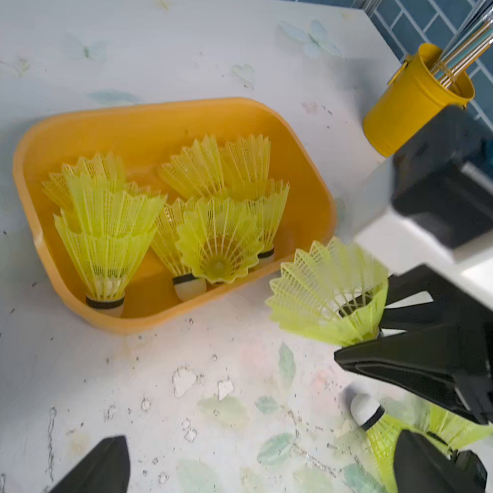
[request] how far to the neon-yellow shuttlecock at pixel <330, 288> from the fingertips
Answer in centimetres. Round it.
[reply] 11 centimetres
